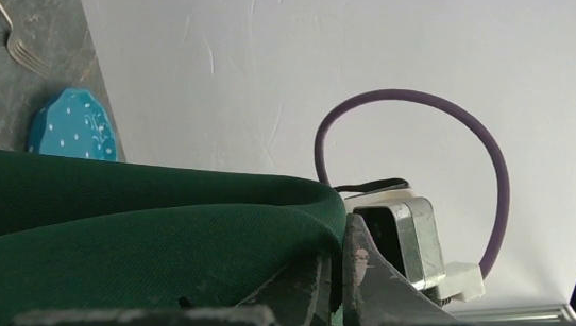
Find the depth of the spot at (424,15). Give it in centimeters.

Roughly 72.3 cm.

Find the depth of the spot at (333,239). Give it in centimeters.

Roughly 11.2 cm.

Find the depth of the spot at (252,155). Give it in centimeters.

Roughly 87.1 cm.

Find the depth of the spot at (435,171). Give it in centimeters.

Roughly 86.5 cm.

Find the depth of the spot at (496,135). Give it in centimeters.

Roughly 82.3 cm.

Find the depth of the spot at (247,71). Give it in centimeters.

Roughly 78.8 cm.

